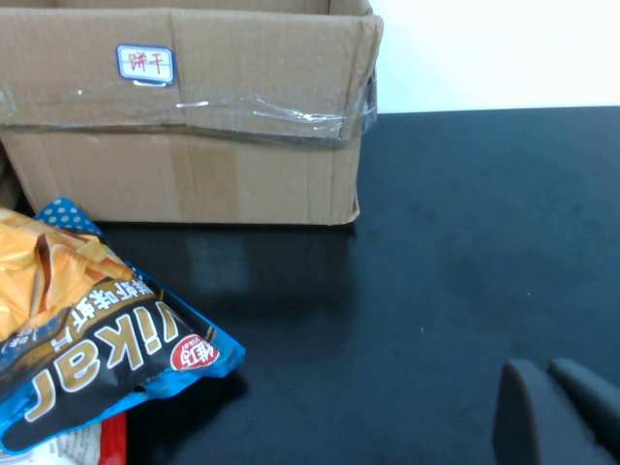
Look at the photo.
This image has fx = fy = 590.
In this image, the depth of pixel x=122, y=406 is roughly 337 millimeters.
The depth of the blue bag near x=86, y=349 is 346 millimeters.
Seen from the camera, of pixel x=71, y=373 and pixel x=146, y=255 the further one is pixel x=146, y=255.
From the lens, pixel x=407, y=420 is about 382 millimeters away.
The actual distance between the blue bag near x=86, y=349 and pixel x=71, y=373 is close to 16 millimeters.
